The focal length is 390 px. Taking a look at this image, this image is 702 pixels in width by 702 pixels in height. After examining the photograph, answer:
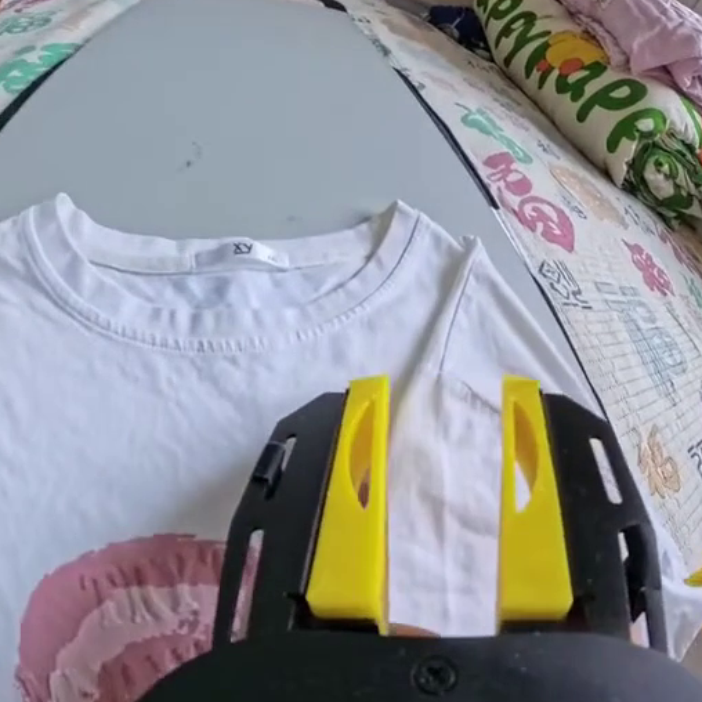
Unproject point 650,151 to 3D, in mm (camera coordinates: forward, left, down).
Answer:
(903, -915, -673)

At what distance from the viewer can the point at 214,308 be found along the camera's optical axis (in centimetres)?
26.5

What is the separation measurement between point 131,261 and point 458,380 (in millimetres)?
263

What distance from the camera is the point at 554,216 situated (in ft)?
1.970

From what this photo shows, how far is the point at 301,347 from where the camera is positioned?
26.9 centimetres

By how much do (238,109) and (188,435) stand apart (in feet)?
1.362

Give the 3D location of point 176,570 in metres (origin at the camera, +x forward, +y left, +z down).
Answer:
(0.173, 0.095, 0.107)

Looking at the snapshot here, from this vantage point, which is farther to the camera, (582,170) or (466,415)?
(582,170)

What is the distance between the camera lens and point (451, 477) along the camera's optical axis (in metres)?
0.242

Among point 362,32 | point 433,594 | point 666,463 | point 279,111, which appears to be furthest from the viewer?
point 362,32

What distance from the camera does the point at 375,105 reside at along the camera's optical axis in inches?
21.92

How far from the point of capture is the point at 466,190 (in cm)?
47.9

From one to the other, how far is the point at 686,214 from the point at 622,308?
1195 mm

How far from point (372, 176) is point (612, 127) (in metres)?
1.021

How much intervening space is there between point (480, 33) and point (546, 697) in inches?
84.44

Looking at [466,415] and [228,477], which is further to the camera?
[466,415]

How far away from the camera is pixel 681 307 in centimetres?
64.6

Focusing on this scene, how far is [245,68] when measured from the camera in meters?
0.523

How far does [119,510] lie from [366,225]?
30.4 cm

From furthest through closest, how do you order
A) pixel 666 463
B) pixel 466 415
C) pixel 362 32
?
pixel 362 32 > pixel 666 463 > pixel 466 415

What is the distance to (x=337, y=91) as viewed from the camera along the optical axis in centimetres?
55.1

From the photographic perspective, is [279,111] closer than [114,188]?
No

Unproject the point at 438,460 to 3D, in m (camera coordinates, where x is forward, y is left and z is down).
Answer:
(0.247, -0.057, 0.073)
